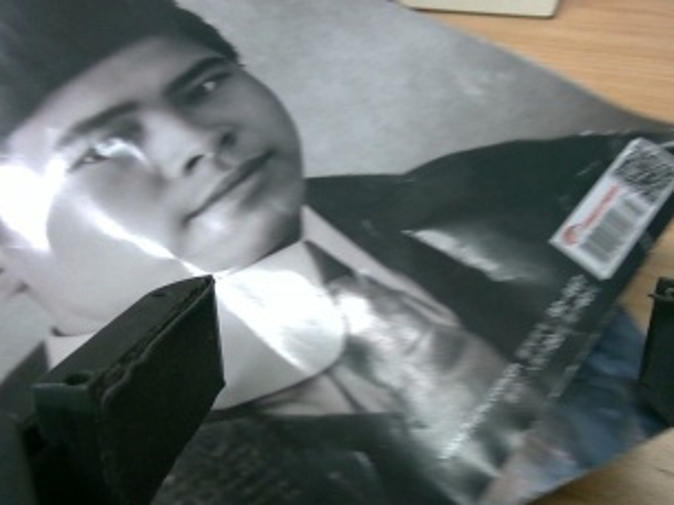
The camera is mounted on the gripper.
distance from camera to the barcode sticker @ (x=619, y=207)? No need to be exact. Tell me briefly.
The estimated depth of the barcode sticker @ (x=619, y=207) from the camera is 11 cm.
